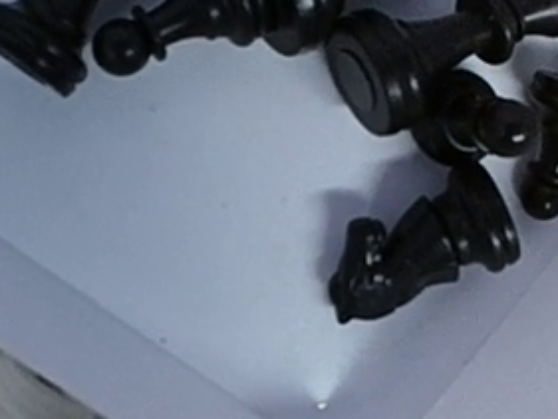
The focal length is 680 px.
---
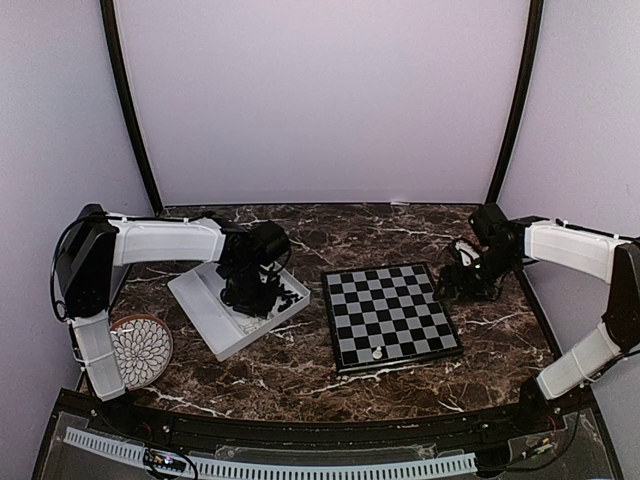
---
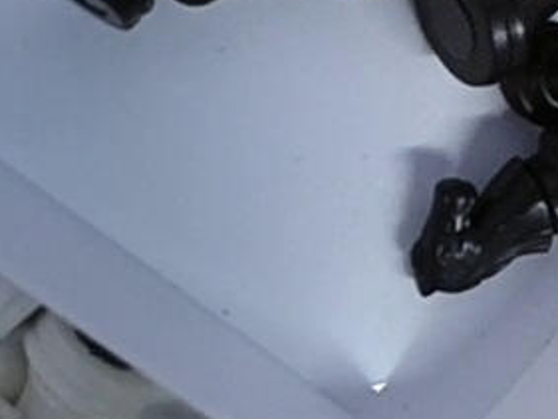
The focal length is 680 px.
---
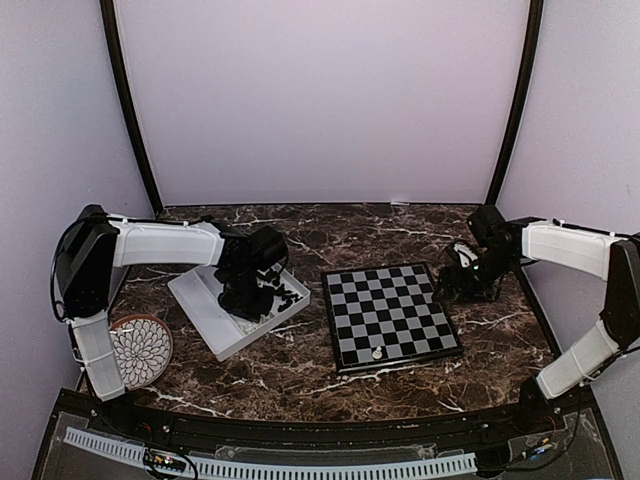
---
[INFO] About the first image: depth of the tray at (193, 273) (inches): 4
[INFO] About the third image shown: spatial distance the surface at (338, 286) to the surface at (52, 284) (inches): 2
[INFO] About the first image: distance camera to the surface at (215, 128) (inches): 4
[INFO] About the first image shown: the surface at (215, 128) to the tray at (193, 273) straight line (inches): 1
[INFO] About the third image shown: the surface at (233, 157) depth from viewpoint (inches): 4
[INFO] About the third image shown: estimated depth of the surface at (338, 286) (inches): 4
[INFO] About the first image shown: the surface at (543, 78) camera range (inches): 4
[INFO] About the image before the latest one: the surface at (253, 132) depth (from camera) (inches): 4
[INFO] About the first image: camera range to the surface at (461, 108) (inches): 4
